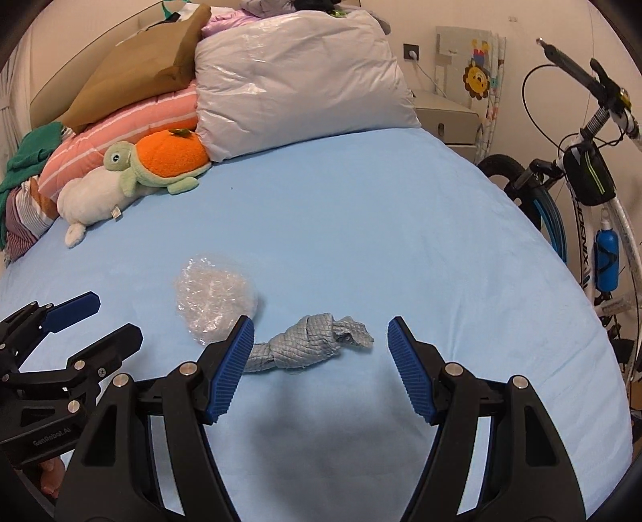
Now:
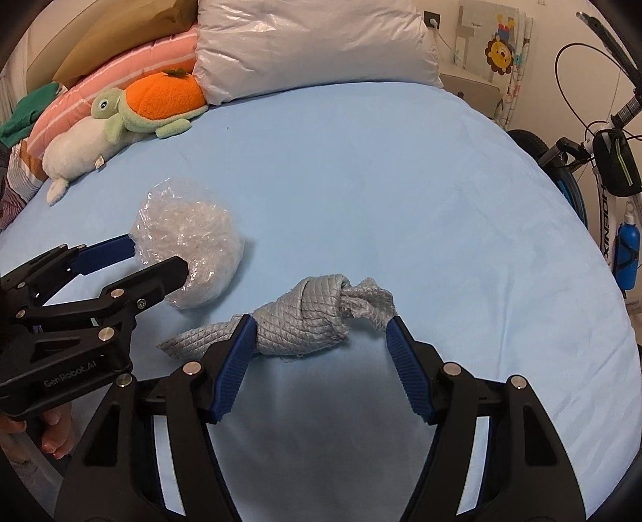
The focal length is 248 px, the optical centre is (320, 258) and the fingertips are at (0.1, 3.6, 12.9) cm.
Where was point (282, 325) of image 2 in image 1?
[294, 346]
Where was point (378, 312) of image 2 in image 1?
[357, 338]
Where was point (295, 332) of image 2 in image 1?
[304, 349]
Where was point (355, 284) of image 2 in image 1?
[338, 320]
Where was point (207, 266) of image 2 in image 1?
[228, 318]
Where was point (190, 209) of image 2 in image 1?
[219, 275]
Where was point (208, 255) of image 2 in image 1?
[229, 310]
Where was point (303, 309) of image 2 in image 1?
[308, 334]
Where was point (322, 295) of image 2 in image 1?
[321, 325]
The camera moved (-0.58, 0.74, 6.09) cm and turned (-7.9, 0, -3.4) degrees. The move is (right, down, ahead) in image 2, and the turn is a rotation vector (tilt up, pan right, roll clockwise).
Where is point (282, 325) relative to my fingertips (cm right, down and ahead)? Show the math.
In image 1: (294, 346)
Lens distortion: too large to triangulate
Estimated depth ≈ 11.2 cm
Right of the camera = (x − centre x) × depth ÷ focal length = (282 − 320) × 11.2 ÷ 248 = -1.7 cm
Down from the camera = (y − centre y) × depth ÷ focal length = (325 − 258) × 11.2 ÷ 248 = 3.0 cm
From the fingertips = (right, down, depth) − fingertips = (-1.7, 3.0, 11.2) − (0.1, 3.6, 12.9) = (-1.8, -0.6, -1.7) cm
Would closing now pinch that exact spot? yes
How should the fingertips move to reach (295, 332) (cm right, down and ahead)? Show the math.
In image 1: (304, 349)
Lens distortion: too large to triangulate
Estimated depth ≈ 11.0 cm
Right of the camera = (x − centre x) × depth ÷ focal length = (295 − 320) × 11.0 ÷ 248 = -1.1 cm
Down from the camera = (y − centre y) × depth ÷ focal length = (332 − 258) × 11.0 ÷ 248 = 3.3 cm
From the fingertips = (right, down, depth) − fingertips = (-1.1, 3.3, 11.0) − (0.1, 3.6, 12.9) = (-1.2, -0.3, -1.9) cm
Would closing now pinch that exact spot? yes
